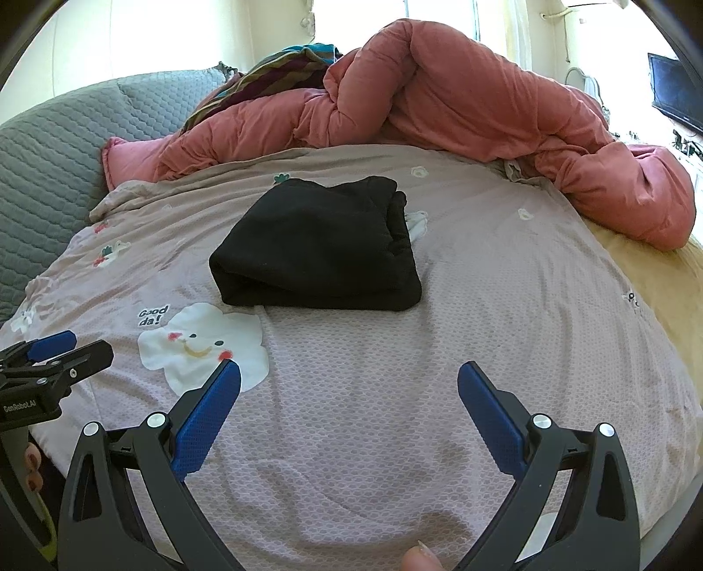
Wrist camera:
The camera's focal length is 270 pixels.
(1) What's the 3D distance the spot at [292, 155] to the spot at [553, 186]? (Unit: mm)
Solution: Estimated: 602 millimeters.
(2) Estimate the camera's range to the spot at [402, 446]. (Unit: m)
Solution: Roughly 0.136 meters from the viewpoint.
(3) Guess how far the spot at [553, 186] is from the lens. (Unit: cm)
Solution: The spot at [553, 186] sits about 41.0 centimeters away.
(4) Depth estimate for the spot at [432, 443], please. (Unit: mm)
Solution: 133 millimeters or so.
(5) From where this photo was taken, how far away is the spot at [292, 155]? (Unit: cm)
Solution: 59.3 centimeters.
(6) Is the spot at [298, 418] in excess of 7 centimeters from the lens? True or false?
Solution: True.
